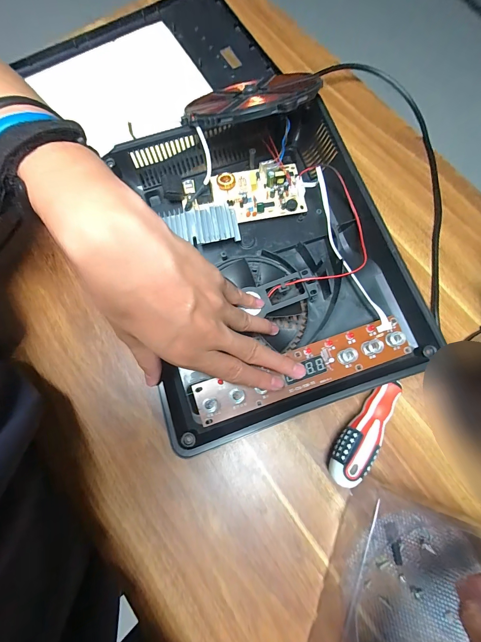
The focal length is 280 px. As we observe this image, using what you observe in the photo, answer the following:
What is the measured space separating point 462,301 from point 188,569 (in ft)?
1.36

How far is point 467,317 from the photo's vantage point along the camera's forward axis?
1.090 feet

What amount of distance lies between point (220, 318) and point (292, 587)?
0.27 metres

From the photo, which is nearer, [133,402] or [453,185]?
[133,402]

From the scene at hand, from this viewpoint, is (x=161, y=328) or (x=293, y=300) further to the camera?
(x=293, y=300)

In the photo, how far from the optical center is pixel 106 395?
0.31 metres

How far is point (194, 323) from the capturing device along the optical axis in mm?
199

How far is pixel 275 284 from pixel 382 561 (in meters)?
0.29

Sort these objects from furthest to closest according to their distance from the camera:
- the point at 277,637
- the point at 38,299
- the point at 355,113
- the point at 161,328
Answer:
the point at 355,113 > the point at 38,299 > the point at 277,637 > the point at 161,328

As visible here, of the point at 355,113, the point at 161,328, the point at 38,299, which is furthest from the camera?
the point at 355,113

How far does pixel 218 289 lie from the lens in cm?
21.6

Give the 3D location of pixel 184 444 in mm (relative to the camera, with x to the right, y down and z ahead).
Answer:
(-51, 110, 256)

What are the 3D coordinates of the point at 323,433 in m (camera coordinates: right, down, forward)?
(0.088, 0.120, 0.303)

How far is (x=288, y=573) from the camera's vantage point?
10.76 inches

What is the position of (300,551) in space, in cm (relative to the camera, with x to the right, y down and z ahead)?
(5.9, 22.5, 27.8)

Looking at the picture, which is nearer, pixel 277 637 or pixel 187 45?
pixel 277 637

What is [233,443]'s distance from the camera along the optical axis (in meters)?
0.30

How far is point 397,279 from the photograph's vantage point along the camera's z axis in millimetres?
312

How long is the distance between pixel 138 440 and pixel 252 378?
15.4 cm

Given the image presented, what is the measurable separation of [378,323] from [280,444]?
0.16 m

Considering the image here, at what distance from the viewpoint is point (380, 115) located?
39.0 centimetres

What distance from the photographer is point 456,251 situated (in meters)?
0.35

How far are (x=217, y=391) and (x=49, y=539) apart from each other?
0.568ft
